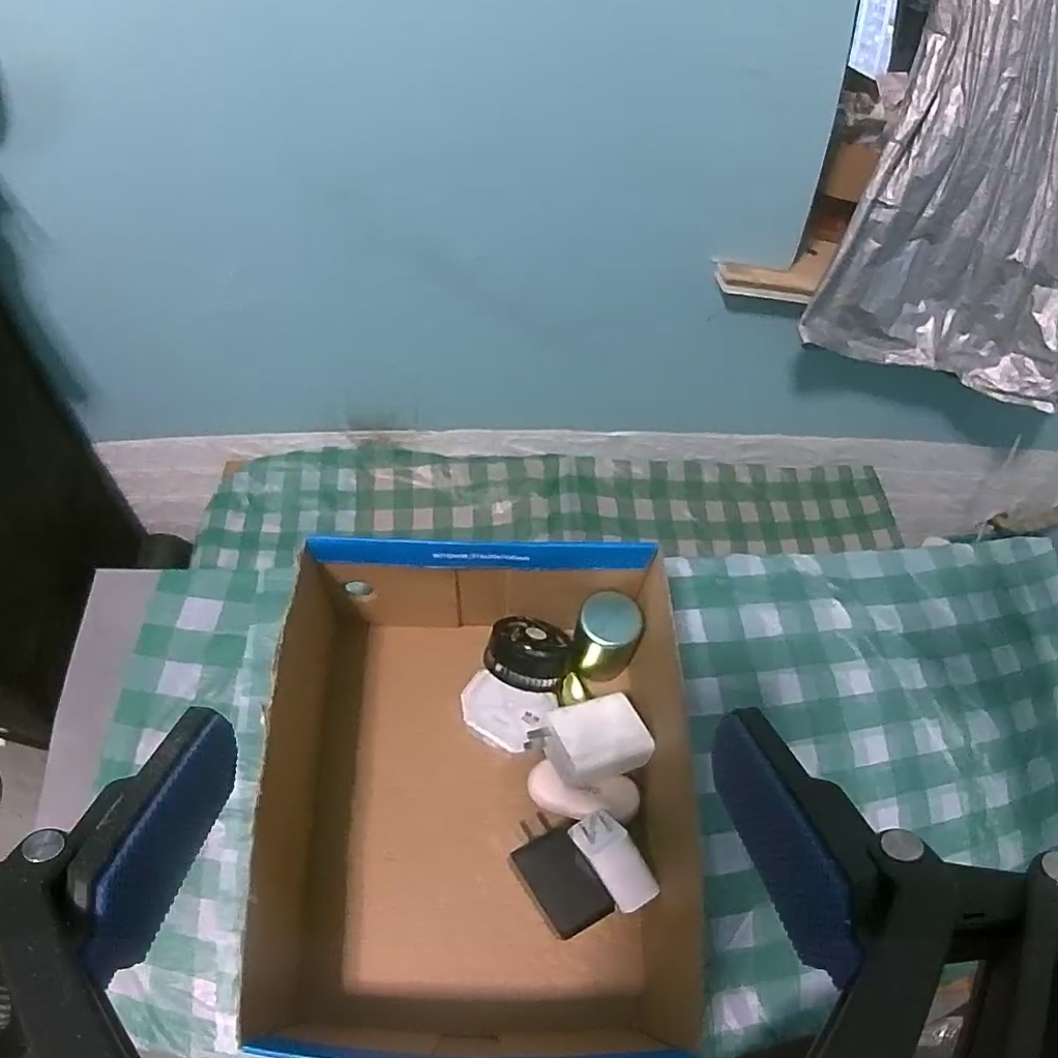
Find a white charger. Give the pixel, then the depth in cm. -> (599, 738), 36.7 cm
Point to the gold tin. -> (607, 637)
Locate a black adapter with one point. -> (563, 885)
